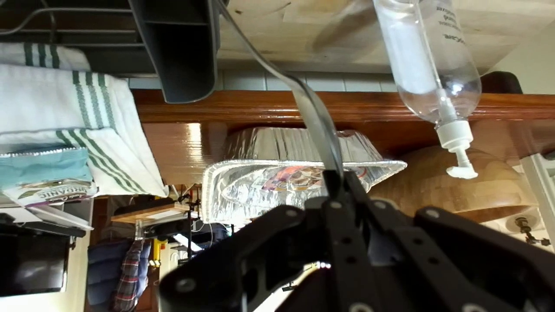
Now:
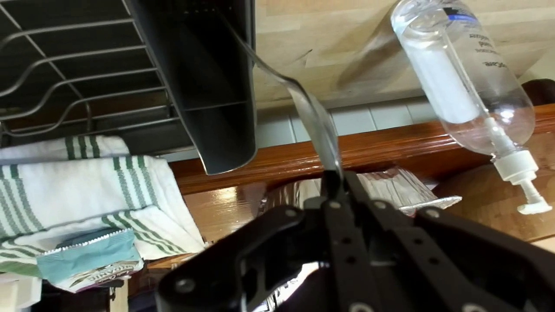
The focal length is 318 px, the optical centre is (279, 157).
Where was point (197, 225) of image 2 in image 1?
[156, 162]
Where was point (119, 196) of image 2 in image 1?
[76, 113]
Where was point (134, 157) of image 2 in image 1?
[94, 74]
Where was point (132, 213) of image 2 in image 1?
[87, 132]
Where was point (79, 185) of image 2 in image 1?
[35, 93]
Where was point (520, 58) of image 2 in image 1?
[489, 50]
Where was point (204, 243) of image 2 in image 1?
[164, 186]
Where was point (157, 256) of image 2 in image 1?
[114, 192]
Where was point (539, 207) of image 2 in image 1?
[466, 172]
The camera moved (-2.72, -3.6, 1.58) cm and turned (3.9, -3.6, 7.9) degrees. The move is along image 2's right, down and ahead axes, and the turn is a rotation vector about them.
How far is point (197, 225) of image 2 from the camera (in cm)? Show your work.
In image 1: (156, 162)
Lens distortion: small
Corrected for the turn = (156, 162) rotated by (-3.9, 3.6, -7.9) degrees = (181, 199)
Parallax in y = 199 - 225 = -26 px
Pixels from centre = 199 - 157 = 42 px
Depth = (focal length * move down - pixels from centre * move ahead) / parallax = (318 * (-3.6) - 42 * 1.58) / (-26) = (-1144.8 - 66.36) / (-26) = -1211.16 / (-26) = 46.6 cm
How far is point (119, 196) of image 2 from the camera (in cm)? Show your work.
In image 1: (76, 113)
Lens distortion: small
Corrected for the turn = (76, 113) rotated by (-3.9, 3.6, -7.9) degrees = (101, 162)
Parallax in y = 162 - 196 = -34 px
Pixels from centre = 162 - 157 = 5 px
Depth = (focal length * move down - pixels from centre * move ahead) / parallax = (318 * (-3.6) - 5 * 1.58) / (-34) = (-1144.8 - 7.9) / (-34) = -1152.7 / (-34) = 33.9 cm
